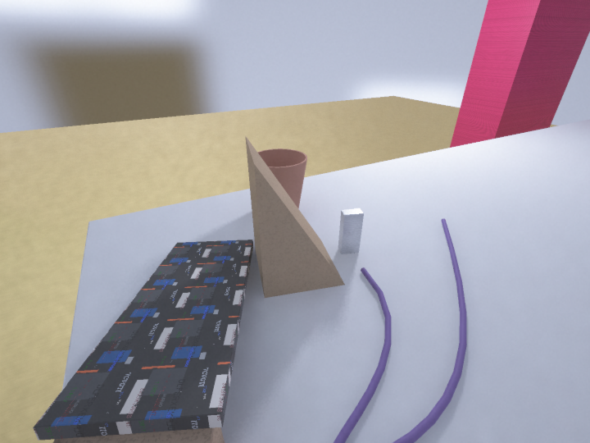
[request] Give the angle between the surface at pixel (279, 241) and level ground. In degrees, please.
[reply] roughly 90 degrees
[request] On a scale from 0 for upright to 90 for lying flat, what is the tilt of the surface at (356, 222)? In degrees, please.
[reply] roughly 0 degrees
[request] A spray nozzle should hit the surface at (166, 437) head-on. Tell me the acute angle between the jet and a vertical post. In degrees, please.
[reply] roughly 0 degrees
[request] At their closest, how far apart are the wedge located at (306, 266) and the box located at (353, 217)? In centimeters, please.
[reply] roughly 1.6 cm
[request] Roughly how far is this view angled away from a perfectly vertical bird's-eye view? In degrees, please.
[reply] roughly 59 degrees
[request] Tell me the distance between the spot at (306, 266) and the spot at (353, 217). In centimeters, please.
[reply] roughly 9.5 cm
